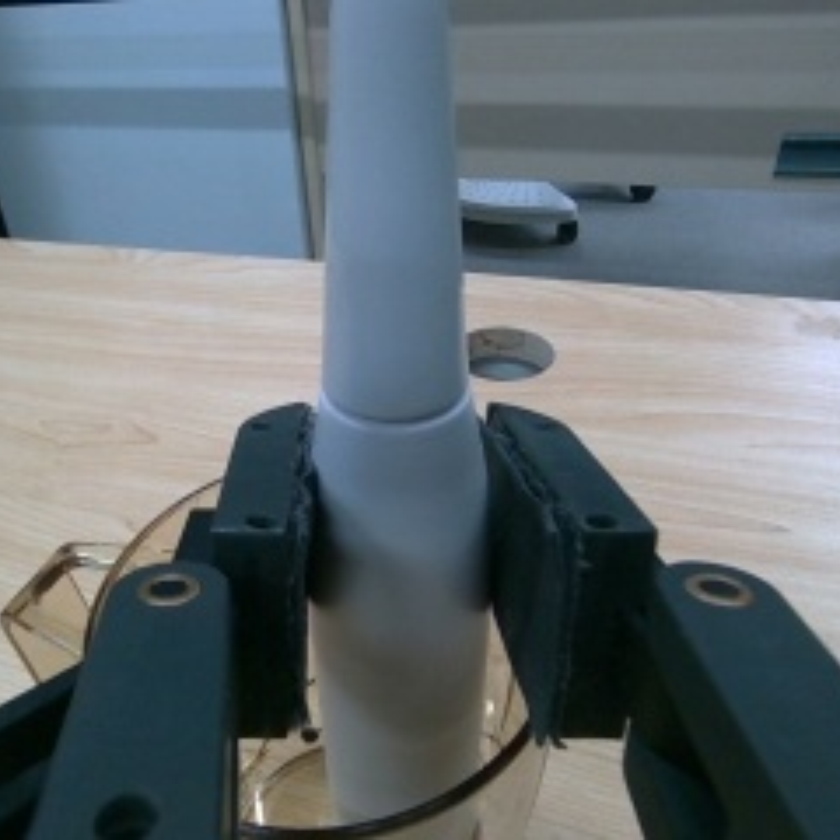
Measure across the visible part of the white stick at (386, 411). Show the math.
Real size ≈ 1.8 cm
Edges: (320, 411), (474, 411)
Size in the image = 474 - 320 = 154 px
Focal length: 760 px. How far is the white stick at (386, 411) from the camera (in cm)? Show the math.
Distance from the camera = focal length × real size / size in the image = 760 × 1.8 / 154 = 8.9 cm
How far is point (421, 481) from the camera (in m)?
0.086
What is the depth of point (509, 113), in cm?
124.4
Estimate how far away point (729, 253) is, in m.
1.627
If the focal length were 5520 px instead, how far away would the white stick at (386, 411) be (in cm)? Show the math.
Distance from the camera = focal length × real size / size in the image = 5520 × 1.8 / 154 = 64.5 cm
